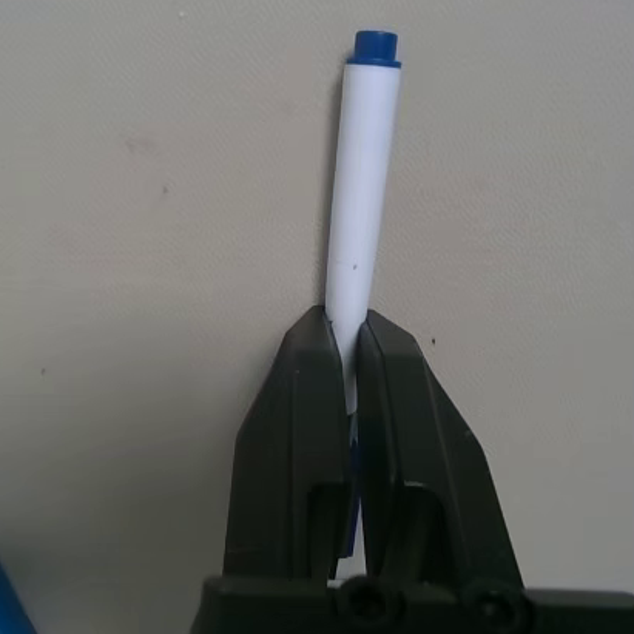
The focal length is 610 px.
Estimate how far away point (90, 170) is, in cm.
12.6
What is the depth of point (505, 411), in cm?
14.6
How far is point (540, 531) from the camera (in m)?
0.16
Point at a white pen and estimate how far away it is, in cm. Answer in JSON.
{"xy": [364, 187], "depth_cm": 12.2}
